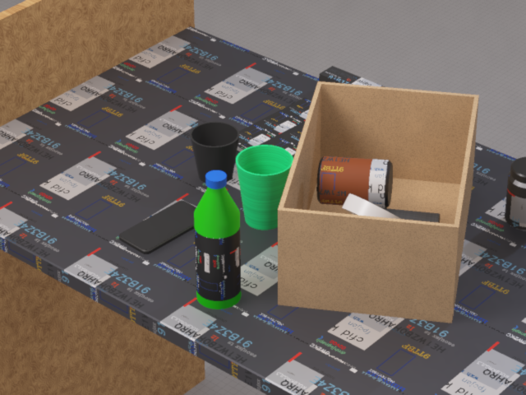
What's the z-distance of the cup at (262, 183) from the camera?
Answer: 2.67 meters
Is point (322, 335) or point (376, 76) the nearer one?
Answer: point (322, 335)
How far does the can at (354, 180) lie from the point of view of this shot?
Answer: 2.62 meters
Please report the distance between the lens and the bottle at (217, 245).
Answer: 2.49 meters
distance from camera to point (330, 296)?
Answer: 2.54 meters
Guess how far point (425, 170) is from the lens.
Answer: 2.83 meters
